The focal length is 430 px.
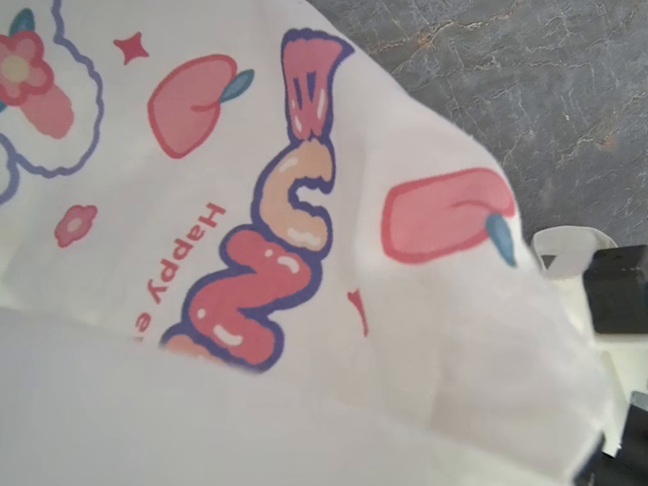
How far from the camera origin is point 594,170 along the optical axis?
0.329m

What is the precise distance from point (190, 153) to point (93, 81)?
0.055 meters

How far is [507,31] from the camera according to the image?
1.005ft

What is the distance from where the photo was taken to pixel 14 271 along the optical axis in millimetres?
239

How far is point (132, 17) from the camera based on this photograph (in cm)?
25.1

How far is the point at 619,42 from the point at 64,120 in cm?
40.1

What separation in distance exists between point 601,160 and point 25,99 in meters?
0.386

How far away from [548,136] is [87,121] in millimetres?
303

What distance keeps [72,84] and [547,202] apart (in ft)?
1.026

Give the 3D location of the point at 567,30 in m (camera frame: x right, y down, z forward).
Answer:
(0.197, -0.161, 0.318)

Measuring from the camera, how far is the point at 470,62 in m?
0.301

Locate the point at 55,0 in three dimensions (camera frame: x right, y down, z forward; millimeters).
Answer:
(-126, -111, 247)

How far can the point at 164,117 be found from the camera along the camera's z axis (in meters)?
0.247

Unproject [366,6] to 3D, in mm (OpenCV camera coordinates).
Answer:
(31, -144, 284)

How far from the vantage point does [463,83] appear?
300 mm

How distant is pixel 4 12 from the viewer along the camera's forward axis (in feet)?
0.802

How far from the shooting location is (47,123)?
0.800 feet
